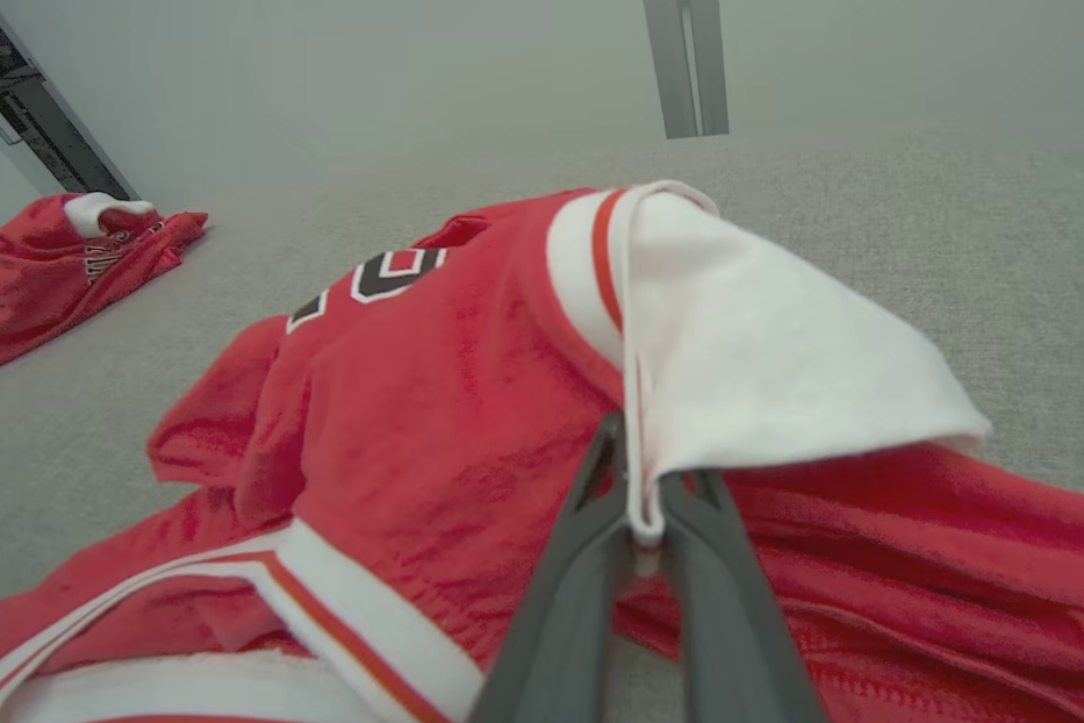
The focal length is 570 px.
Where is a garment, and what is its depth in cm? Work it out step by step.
Location: (86, 244)
Endpoints: (21, 213), (84, 319)
Apparent span = √((84 - 21)² + (319 - 213)²) = 123 px
Physical span ≈ 6.9 cm
Depth = focal length · physical span / apparent span = 570 · 6.9 / 123 = 32.0 cm
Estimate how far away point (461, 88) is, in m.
0.71
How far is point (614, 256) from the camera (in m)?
0.11
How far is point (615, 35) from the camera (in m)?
0.63
